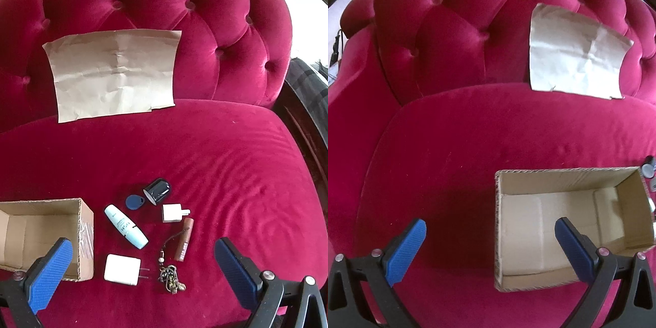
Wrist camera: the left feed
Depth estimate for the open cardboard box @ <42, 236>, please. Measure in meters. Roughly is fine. Depth: 0.27 meters.
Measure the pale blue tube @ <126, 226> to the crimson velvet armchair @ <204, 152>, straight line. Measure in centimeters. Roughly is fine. Close to 22 centimeters.
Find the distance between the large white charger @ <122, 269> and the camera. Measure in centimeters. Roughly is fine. Around 24 centimeters.
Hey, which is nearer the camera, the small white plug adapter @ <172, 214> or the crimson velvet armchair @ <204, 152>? The small white plug adapter is closest.
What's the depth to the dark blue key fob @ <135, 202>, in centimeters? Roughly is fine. The dark blue key fob @ <135, 202> sits about 30 centimeters away.
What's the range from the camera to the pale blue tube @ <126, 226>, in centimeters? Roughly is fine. Somewhere near 27 centimeters.
